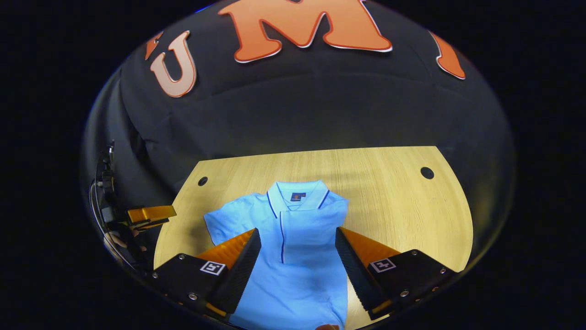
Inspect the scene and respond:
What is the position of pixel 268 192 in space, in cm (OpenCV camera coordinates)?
(-7.0, 7.6, 40.9)

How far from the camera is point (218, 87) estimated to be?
296 millimetres

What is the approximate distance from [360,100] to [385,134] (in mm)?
169

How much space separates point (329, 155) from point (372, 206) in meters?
0.245

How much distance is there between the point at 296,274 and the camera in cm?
23.5

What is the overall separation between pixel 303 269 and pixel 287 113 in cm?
43.4

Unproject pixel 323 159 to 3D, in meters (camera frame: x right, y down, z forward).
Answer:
(0.102, -0.037, 0.487)

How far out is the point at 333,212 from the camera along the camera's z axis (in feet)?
1.072

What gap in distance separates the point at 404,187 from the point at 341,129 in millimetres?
275

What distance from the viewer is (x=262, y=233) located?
31.7 centimetres

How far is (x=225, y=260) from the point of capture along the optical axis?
0.258ft

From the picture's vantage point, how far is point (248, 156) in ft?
1.891

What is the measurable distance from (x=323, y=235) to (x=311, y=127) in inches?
13.06

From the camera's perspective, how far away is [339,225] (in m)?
0.303

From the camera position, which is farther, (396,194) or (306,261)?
(396,194)

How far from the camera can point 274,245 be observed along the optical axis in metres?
0.286

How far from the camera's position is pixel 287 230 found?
31.2 centimetres

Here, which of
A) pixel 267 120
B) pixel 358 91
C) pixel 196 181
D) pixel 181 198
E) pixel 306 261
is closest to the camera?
pixel 306 261

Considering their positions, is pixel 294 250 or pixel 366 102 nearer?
pixel 294 250

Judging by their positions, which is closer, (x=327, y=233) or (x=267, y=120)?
(x=327, y=233)

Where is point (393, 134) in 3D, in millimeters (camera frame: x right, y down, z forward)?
(329, -127, 387)

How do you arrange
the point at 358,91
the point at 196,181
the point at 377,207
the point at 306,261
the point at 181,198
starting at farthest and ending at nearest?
the point at 196,181
the point at 181,198
the point at 377,207
the point at 358,91
the point at 306,261

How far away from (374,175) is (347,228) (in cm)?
19.9
